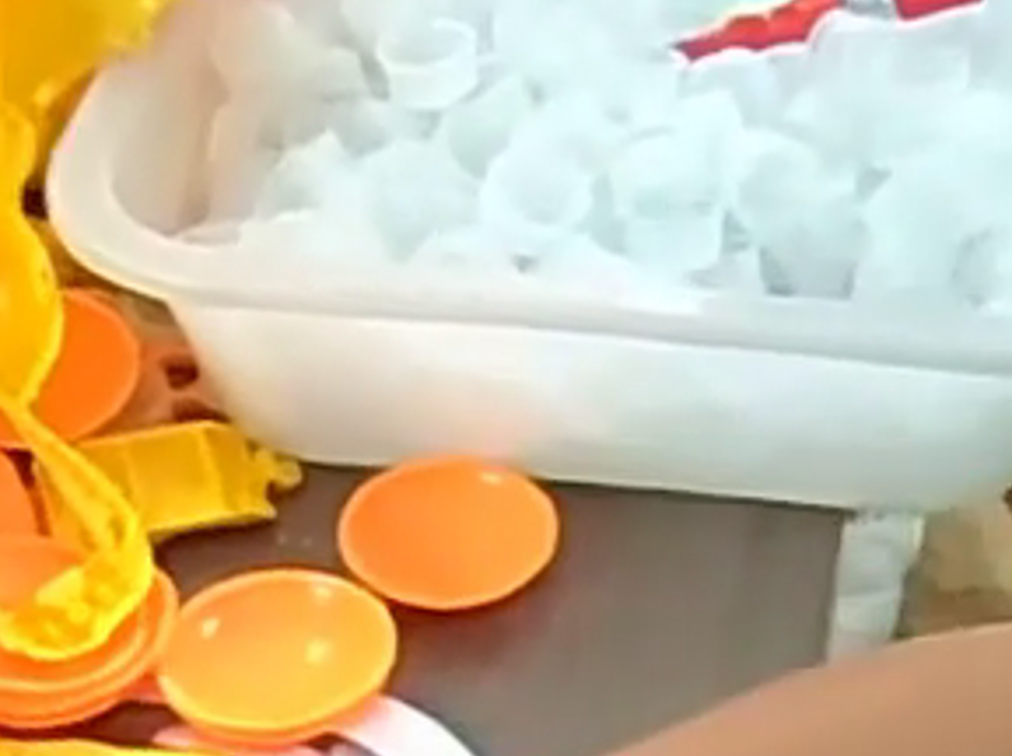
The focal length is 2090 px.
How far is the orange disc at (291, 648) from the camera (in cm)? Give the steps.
Edge pixels: (157, 660), (396, 660)
True size ≈ 5.8 cm
Size in pixels = 396 − 157 = 239 px
Distance = focal length × true size ÷ size in pixels = 2090 × 5.8 ÷ 239 = 50.7 cm
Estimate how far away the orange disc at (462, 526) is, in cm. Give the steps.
Edge pixels: (336, 536), (559, 536)
True size ≈ 5.9 cm
Size in pixels = 559 − 336 = 223 px
Distance = focal length × true size ÷ size in pixels = 2090 × 5.9 ÷ 223 = 55.3 cm
